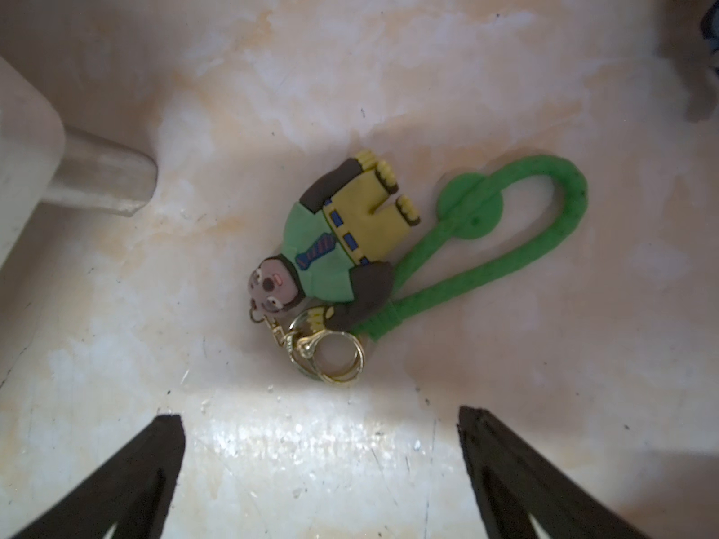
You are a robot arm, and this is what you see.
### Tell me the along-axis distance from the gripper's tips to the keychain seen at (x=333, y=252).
Something like 1.1 in.

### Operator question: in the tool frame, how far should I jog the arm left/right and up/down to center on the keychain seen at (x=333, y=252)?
It's 0.2 in right and 1.8 in up in the gripper's frame.

